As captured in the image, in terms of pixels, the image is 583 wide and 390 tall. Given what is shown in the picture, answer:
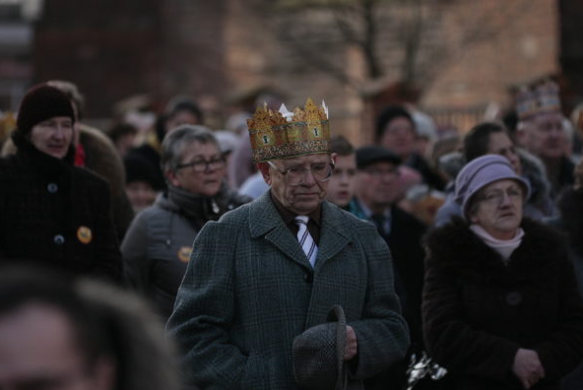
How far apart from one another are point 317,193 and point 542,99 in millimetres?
8649

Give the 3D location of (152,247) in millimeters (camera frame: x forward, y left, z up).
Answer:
(13922, 730, -276)

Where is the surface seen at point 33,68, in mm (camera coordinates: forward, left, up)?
(57087, 5530, 2717)

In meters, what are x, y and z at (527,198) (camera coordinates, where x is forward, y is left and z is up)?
(14.63, -1.30, -0.02)

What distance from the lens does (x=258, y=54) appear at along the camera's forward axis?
5571 cm

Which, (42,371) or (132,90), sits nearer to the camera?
(42,371)

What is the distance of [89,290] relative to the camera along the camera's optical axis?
16.3 feet

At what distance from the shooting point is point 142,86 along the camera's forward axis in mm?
56026

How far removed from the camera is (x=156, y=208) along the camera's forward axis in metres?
14.3

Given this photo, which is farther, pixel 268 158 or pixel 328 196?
pixel 328 196

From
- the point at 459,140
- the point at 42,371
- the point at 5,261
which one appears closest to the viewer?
the point at 42,371

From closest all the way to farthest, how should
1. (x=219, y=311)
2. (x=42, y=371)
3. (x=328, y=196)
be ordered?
(x=42, y=371)
(x=219, y=311)
(x=328, y=196)

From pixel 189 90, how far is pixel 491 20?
6735 millimetres

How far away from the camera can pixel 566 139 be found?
19.2 m

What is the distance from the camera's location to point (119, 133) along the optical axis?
2536 centimetres

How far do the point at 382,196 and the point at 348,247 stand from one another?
6.28m

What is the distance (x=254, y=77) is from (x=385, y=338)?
148 feet

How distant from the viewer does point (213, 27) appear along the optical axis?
5521cm

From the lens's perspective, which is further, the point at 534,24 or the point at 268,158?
the point at 534,24

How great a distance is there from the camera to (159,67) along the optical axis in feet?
184

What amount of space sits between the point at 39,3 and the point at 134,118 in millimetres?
28866

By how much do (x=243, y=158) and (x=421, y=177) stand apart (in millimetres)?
2478

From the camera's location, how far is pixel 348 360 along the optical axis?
33.6 feet
